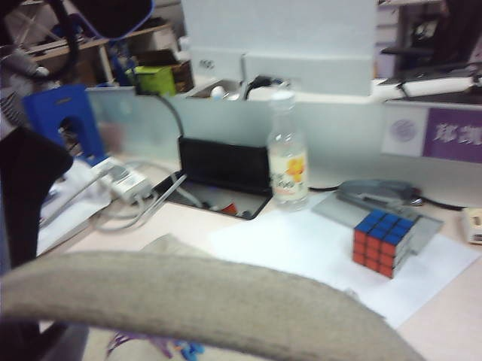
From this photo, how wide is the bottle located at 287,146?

6.2 centimetres

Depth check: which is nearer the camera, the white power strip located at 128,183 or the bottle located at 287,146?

the bottle

